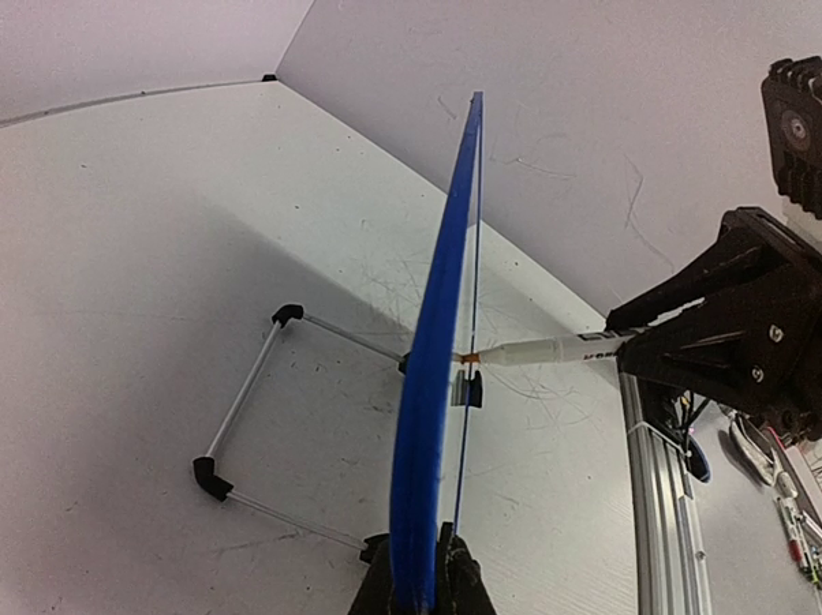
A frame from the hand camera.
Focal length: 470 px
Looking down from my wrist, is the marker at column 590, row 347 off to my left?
No.
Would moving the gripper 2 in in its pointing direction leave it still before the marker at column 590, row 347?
Yes.
